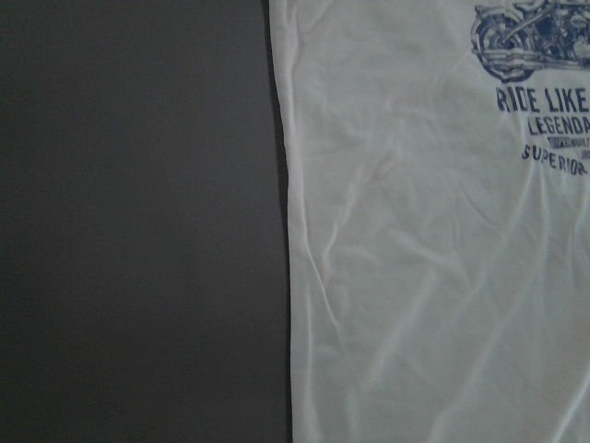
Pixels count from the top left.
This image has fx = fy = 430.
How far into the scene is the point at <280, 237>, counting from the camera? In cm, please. 22.1 cm
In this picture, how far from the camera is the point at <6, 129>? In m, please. 0.201 m
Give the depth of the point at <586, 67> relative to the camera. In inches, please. 11.2 in
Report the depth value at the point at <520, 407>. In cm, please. 23.4 cm
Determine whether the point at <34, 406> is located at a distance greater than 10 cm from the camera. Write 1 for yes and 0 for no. 1
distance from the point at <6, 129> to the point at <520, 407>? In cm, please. 29.9 cm
